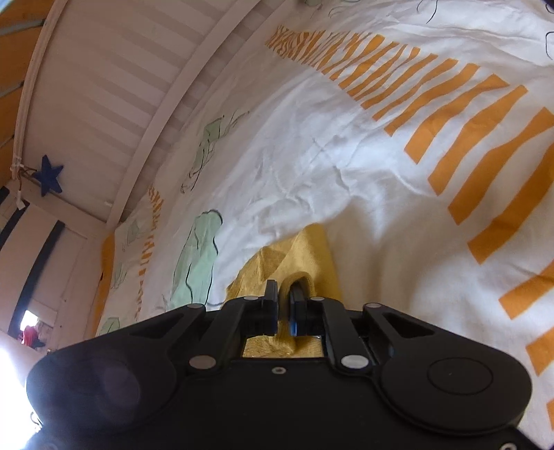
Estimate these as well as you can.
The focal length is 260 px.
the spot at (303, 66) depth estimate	16.4 inches.
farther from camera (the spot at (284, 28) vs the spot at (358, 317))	The spot at (284, 28).
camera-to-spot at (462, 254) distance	4.2 inches.
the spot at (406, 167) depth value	6.1 inches.
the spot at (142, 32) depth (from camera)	27.6 inches.
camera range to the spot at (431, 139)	5.4 inches.
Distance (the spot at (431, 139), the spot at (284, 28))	31.8 inches.
